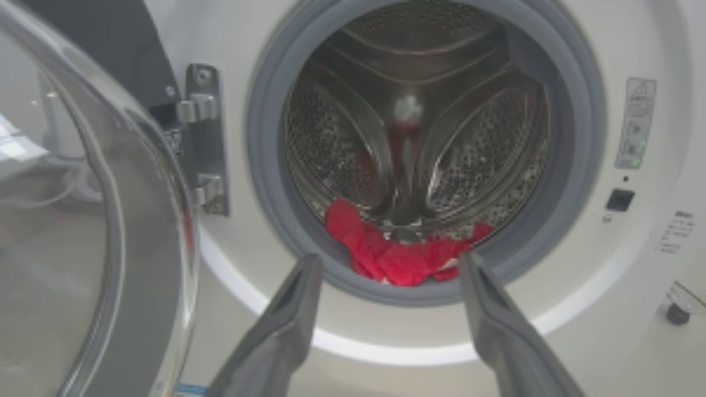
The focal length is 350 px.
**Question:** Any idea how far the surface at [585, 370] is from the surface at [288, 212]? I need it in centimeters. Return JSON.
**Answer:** {"value_cm": 36.2}

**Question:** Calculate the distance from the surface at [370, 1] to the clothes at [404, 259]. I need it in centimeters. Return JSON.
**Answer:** {"value_cm": 23.1}

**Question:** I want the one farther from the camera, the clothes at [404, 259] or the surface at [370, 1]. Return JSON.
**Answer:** {"value": "clothes at [404, 259]"}

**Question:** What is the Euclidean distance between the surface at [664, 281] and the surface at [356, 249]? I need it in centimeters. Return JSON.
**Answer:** {"value_cm": 30.0}

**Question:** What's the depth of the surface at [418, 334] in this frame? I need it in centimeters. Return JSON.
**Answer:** {"value_cm": 34.7}

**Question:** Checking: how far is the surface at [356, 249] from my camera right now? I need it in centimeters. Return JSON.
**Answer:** {"value_cm": 36.8}

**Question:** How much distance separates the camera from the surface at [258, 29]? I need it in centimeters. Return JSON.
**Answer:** {"value_cm": 26.3}

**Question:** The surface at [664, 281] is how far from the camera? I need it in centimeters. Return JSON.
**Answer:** {"value_cm": 30.0}

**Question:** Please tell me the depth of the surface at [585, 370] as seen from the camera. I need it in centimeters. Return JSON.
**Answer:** {"value_cm": 35.6}

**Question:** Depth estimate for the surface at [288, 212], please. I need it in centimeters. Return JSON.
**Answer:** {"value_cm": 33.1}

